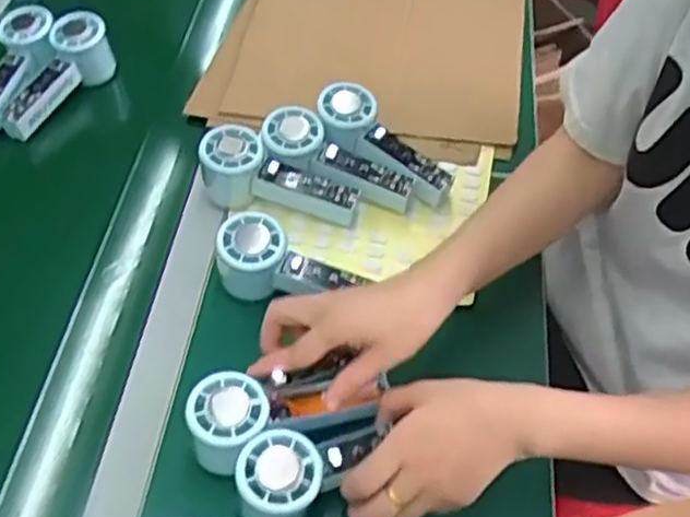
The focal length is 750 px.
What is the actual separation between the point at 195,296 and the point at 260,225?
8.4 centimetres

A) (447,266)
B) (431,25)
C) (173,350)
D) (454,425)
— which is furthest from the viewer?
(431,25)

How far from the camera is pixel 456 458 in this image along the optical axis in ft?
1.663

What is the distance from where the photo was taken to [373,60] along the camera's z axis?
3.687 ft

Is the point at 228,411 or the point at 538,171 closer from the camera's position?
the point at 228,411

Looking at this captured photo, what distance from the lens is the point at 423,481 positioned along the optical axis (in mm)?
501

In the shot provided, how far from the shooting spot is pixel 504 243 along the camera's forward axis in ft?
2.051

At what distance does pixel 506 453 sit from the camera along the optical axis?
1.659 ft

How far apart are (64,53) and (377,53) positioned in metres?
0.478

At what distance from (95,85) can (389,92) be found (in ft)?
1.557

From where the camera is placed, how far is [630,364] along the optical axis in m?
0.667

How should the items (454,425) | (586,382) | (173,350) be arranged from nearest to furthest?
(454,425) → (173,350) → (586,382)

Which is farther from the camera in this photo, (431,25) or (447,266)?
(431,25)

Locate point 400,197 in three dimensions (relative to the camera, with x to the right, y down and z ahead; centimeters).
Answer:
(5.0, -5.5, 68.3)

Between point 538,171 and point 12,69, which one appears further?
point 12,69

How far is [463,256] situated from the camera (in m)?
0.588

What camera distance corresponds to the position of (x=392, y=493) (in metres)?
0.494

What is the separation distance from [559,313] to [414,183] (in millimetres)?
198

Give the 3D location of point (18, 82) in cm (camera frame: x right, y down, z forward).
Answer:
(-33.8, -18.2, 78.2)

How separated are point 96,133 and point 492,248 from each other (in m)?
0.478

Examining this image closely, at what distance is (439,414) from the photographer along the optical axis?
51.7 centimetres

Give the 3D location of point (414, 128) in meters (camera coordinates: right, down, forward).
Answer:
(0.110, -0.205, 1.192)

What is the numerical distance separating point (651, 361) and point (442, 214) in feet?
0.736
